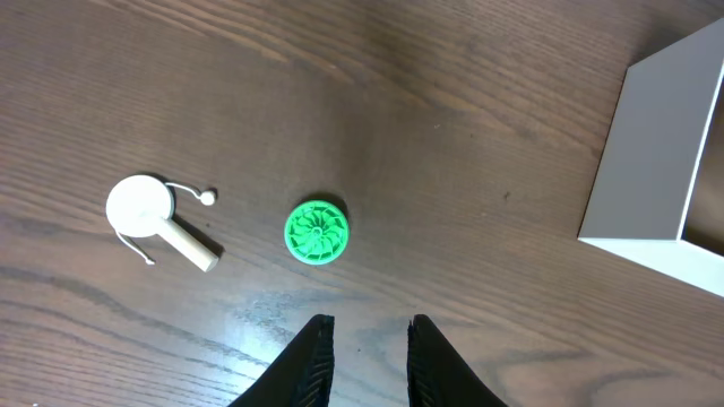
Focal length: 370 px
Input: From the jaws, how far left or right is the box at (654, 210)? No need to be exact.
Output: Right 22 cm
Input: Looking at this photo, what's the depth of the green round toy? No need to be exact.
Output: 30 cm
Input: how far sideways is the green round toy from the tool tip
No need to be exact.
Output: Left 4 cm
Input: how much further does the gripper need to advance to be level with the box
No need to be exact.
Output: 17 cm
